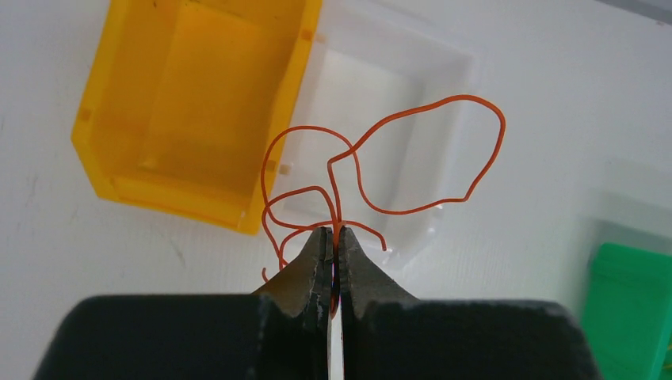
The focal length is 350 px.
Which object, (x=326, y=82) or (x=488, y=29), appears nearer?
(x=326, y=82)

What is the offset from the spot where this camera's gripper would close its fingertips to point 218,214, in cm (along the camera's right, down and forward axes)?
(-9.7, -0.1, 12.9)

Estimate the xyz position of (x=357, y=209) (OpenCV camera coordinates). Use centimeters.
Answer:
(1.7, 1.4, 30.6)

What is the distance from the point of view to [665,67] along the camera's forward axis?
1.241 ft

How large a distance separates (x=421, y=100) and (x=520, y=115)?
0.390 feet

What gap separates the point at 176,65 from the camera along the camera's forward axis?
0.27 m

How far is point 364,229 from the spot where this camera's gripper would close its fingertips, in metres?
0.16

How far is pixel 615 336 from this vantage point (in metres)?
0.31

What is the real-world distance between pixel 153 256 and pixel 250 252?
82mm

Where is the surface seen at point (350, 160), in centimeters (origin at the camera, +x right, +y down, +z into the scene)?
(1.1, -2.9, 30.2)

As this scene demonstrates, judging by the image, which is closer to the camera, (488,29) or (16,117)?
(16,117)

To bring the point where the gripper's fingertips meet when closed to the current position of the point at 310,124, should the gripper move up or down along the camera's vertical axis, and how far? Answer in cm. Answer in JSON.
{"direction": "up", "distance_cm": 7.8}

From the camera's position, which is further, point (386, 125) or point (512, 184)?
point (512, 184)

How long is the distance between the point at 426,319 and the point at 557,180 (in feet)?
1.31

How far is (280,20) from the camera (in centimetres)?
28.0

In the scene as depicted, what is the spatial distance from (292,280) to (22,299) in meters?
0.32

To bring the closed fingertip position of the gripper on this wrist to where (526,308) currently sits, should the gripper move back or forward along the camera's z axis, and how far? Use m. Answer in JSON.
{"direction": "back", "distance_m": 0.117}

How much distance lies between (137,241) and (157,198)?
58 millimetres

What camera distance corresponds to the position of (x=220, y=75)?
277mm

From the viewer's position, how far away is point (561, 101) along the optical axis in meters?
0.36

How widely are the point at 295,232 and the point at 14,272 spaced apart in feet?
0.75

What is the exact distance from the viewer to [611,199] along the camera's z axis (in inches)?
14.54

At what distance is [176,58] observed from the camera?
0.27 meters

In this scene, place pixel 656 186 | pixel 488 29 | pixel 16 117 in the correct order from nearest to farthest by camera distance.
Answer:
pixel 16 117
pixel 488 29
pixel 656 186

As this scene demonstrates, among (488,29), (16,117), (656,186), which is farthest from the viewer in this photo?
(656,186)

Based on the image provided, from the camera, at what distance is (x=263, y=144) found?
0.28 m

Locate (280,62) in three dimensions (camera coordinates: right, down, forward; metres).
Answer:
(-0.049, -0.111, 0.286)
